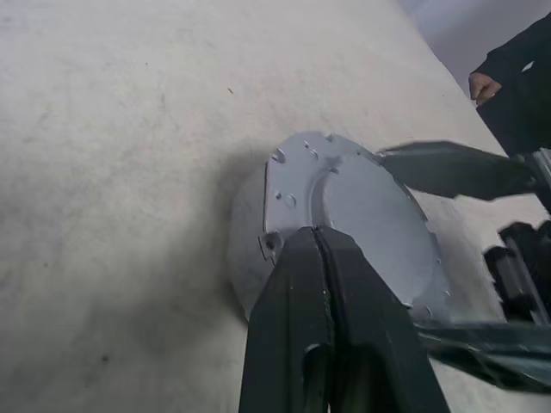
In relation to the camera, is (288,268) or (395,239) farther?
(395,239)

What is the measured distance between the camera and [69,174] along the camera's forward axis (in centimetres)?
10.4

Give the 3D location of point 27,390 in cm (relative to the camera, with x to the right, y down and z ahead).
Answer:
(-5.5, 4.1, 7.4)

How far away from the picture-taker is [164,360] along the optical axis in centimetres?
9.3

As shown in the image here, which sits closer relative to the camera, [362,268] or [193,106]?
[362,268]

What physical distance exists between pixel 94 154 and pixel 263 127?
8.2 centimetres

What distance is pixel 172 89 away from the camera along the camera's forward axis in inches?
5.76

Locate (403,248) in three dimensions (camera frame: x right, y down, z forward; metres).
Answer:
(0.049, 0.015, 0.130)

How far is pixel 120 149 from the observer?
0.387 feet

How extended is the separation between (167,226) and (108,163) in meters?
0.029

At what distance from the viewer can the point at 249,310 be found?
10.4cm

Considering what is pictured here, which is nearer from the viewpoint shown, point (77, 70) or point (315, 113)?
point (77, 70)

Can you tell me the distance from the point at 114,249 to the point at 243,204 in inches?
1.71

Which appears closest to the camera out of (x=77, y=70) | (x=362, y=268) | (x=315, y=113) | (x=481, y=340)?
(x=362, y=268)

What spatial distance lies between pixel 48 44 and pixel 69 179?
57 millimetres

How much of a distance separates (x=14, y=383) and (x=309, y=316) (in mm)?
67

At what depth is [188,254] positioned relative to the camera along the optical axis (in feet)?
0.365

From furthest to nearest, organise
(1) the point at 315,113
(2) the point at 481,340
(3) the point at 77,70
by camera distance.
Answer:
(1) the point at 315,113 > (3) the point at 77,70 > (2) the point at 481,340

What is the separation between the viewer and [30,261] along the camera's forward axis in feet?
0.286

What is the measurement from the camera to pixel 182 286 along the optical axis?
105mm

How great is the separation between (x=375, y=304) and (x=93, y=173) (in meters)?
0.094

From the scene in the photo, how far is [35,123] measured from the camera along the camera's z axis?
105 millimetres

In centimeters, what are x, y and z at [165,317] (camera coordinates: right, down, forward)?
(-3.2, 3.2, 9.8)
